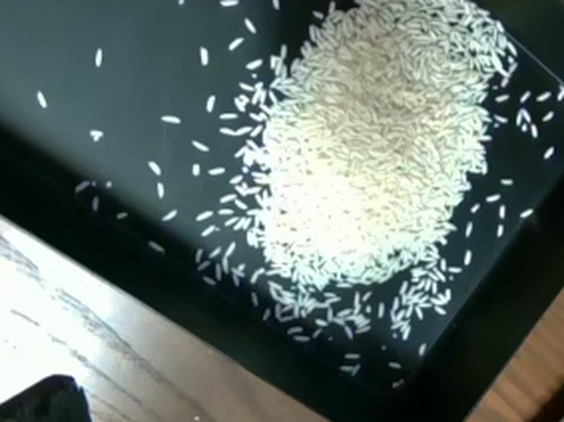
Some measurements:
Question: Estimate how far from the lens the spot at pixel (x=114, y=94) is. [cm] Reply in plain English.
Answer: The spot at pixel (x=114, y=94) has a depth from the camera of 27 cm.

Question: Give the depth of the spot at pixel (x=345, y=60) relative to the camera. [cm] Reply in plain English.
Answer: From the viewpoint of this photo, the spot at pixel (x=345, y=60) is 27 cm away.

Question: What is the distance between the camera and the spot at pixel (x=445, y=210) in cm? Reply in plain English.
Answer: The z-distance from the camera to the spot at pixel (x=445, y=210) is 29 cm.

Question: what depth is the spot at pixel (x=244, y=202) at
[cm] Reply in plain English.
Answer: Along the camera's viewing axis, the spot at pixel (x=244, y=202) is 28 cm out.

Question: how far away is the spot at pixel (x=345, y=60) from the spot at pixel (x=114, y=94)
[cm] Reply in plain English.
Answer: Straight-line distance, the spot at pixel (x=114, y=94) to the spot at pixel (x=345, y=60): 10 cm.

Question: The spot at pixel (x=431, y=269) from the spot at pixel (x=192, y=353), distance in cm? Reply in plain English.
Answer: The actual distance between the spot at pixel (x=431, y=269) and the spot at pixel (x=192, y=353) is close to 11 cm.

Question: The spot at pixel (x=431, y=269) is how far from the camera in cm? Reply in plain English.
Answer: The range from the camera to the spot at pixel (x=431, y=269) is 29 cm.

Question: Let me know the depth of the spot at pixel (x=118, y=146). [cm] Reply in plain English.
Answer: The spot at pixel (x=118, y=146) sits 27 cm from the camera.

